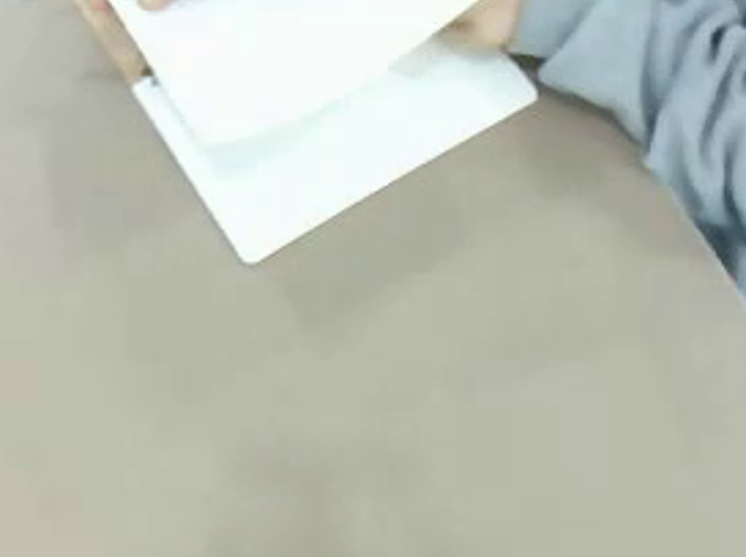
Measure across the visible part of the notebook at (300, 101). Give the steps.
Real size ≈ 22.0 cm
Opposite edges: (158, 132), (506, 58)
Apparent size = √((506 − 158)² + (132 − 58)²) = 356 px
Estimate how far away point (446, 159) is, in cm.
58.1
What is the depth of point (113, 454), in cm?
53.4
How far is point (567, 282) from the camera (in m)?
0.575
